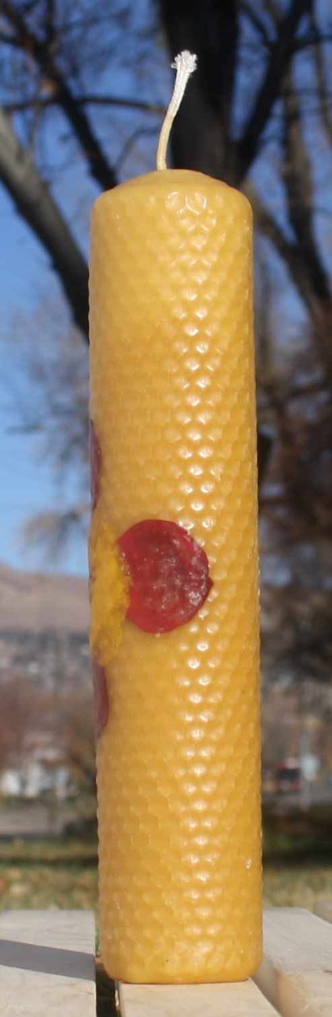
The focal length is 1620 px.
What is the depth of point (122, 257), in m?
0.397
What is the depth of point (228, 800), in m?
0.385
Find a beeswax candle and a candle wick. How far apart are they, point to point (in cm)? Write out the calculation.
Beeswax candle: at (175, 579), depth ≈ 38.7 cm
Candle wick: at (176, 100), depth ≈ 40.1 cm
Offset across the image ≈ 11.8 cm
Depth offset = 40.1 − 38.7 = 1.4 cm
Total distance = √(offset across the image² + depth offset²) = √(11.8² + 1.4²) = 11.9 cm
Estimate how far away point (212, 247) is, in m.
0.396
